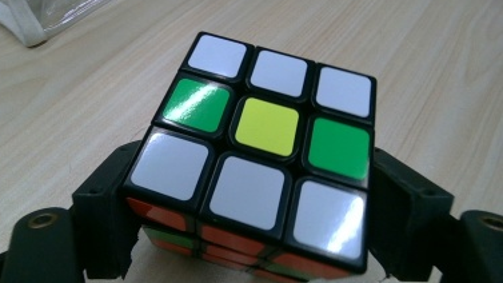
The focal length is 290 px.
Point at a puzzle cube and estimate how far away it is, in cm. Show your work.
Location: (246, 182)
Edges: (149, 131), (369, 190)
Size in the image = sqrt((369 - 149)^2 + (190 - 131)^2) = 228 px
Actual size: about 5.0 cm
Depth = focal length * actual size / size in the image = 290 * 5.0 / 228 = 6.4 cm
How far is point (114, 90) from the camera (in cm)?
14.7
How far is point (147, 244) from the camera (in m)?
0.111
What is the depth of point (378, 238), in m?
0.076
